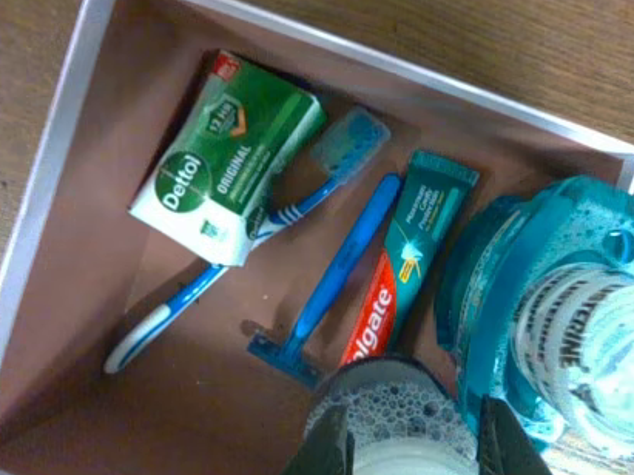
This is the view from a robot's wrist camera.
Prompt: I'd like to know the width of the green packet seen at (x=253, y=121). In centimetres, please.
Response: approximately 4.7cm

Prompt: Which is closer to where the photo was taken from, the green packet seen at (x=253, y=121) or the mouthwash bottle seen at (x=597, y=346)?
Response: the mouthwash bottle

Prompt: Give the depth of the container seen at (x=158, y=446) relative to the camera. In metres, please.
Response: approximately 0.244m

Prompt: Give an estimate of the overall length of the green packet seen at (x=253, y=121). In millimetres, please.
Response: approximately 86mm

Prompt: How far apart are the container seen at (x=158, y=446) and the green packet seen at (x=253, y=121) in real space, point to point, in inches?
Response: approximately 6.5in

